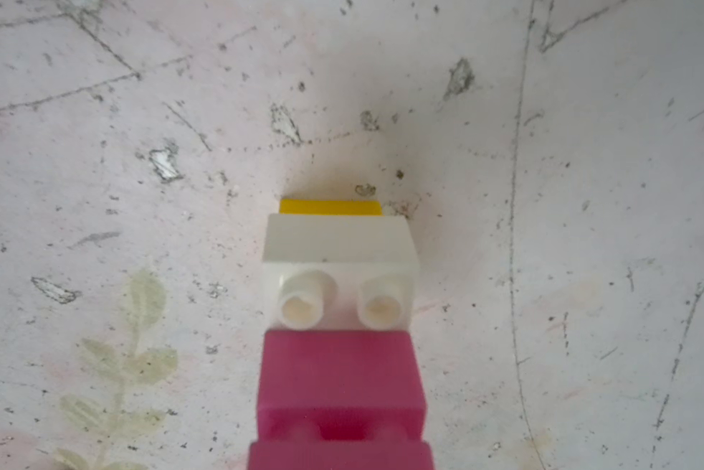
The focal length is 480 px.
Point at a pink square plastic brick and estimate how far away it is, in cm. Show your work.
Location: (341, 388)
Endpoints: (260, 384), (422, 386)
Span in pixels = √((422 - 260)² + (386 - 384)²) = 162 px
Actual span ≈ 3.1 cm
Depth = focal length · actual span / span in pixels = 480 · 3.1 / 162 = 9.2 cm
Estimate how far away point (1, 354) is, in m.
0.179
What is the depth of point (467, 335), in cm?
18.4
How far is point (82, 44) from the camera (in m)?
0.127
